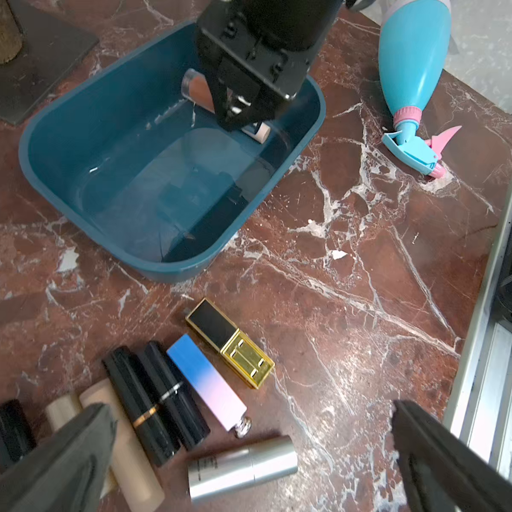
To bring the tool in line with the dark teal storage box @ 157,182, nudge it left.
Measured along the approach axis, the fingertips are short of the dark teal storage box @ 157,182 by 8.6 inches.
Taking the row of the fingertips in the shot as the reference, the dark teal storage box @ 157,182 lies above it.
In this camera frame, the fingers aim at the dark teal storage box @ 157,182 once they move up.
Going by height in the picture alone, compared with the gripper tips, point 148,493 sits lower.
